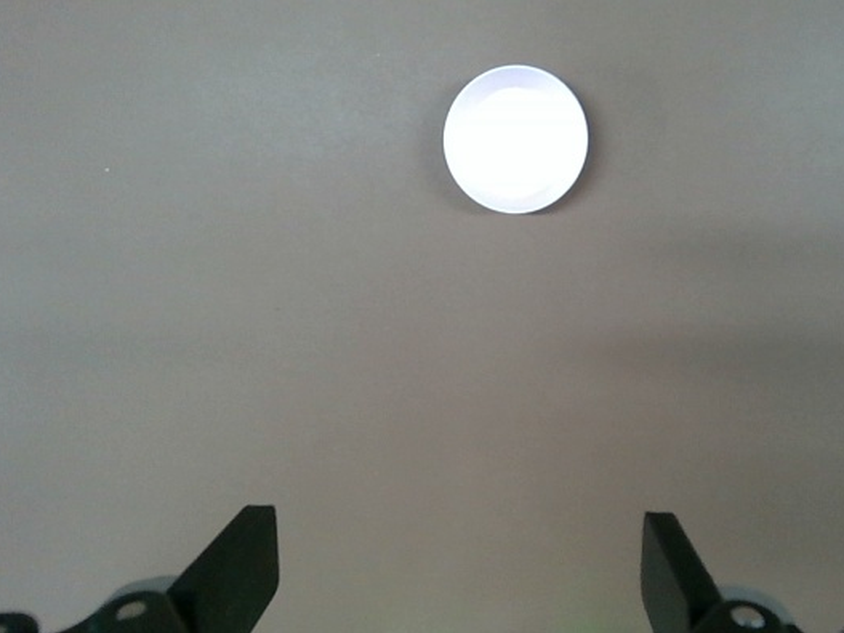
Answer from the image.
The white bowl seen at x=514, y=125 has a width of 4.9 inches.
